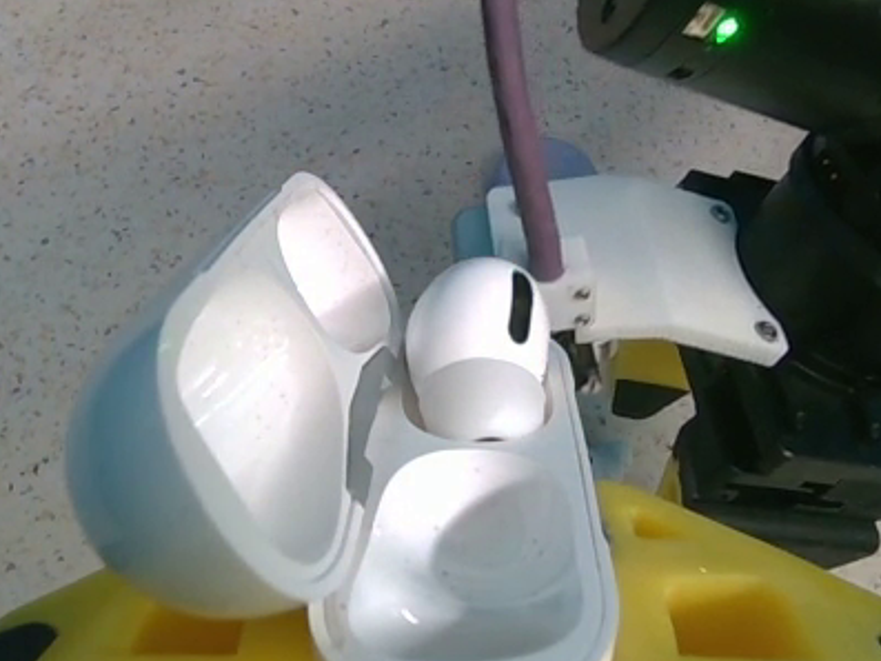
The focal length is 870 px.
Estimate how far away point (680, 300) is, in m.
0.209
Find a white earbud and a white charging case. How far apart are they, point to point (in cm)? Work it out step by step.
White earbud: at (473, 349), depth ≈ 8.2 cm
White charging case: at (462, 597), depth ≈ 6.3 cm
Gap across the image ≈ 1.6 cm
Depth gap = 8.2 - 6.3 = 1.9 cm
Distance = sqrt(gap across the image^2 + depth gap^2) = sqrt(1.6^2 + 1.9^2) = 2.5 cm
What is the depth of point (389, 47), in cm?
44.9
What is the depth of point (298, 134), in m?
0.404
